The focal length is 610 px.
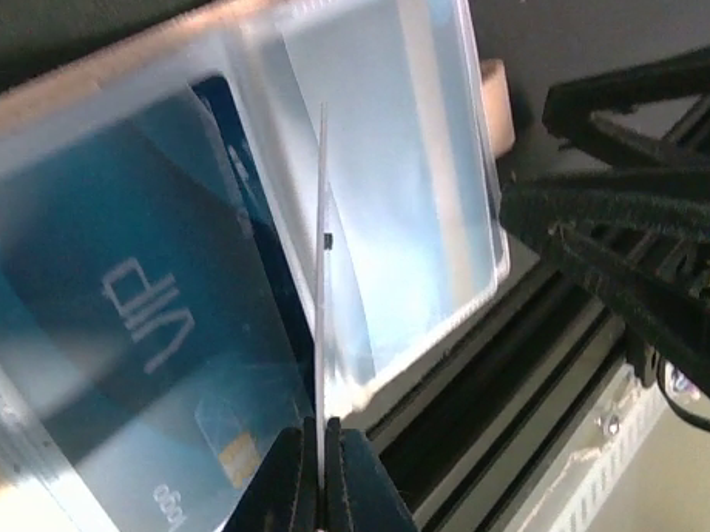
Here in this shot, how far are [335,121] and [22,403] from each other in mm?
77

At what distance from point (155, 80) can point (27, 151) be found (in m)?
0.023

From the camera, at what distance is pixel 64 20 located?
0.303 ft

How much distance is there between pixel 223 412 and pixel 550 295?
16.6cm

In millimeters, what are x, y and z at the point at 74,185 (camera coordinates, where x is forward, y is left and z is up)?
(88, 42, 12)

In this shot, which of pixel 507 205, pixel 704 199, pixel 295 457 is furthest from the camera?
pixel 507 205

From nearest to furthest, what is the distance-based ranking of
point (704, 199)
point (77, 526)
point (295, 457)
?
point (295, 457), point (77, 526), point (704, 199)

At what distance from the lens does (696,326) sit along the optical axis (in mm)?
159

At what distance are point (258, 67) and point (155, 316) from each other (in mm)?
48

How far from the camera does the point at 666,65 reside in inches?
6.99

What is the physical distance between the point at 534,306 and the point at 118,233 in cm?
18.2

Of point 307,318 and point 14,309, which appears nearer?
point 14,309

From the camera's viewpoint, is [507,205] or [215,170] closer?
[215,170]

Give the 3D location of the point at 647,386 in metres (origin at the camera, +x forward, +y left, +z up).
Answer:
(0.326, -0.152, -0.063)

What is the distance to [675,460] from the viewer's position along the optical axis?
435 millimetres

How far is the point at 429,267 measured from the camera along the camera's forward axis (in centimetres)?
16.0

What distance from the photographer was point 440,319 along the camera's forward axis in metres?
0.171

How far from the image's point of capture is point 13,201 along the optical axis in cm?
8.3

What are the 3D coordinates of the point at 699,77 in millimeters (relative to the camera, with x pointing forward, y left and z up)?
(174, -97, 53)

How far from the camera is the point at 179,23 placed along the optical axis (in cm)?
10.4

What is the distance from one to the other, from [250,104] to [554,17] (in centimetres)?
13.7

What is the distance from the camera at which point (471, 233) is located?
16.8 centimetres

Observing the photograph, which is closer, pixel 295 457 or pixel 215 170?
pixel 295 457
